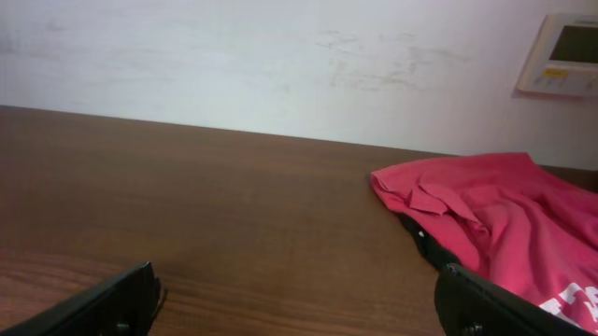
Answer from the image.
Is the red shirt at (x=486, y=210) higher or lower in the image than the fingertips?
Higher.
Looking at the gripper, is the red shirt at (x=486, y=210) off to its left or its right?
right
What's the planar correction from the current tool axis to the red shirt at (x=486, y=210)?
237 millimetres right, 135 millimetres down.
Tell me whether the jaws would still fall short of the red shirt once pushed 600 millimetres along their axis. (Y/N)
N.
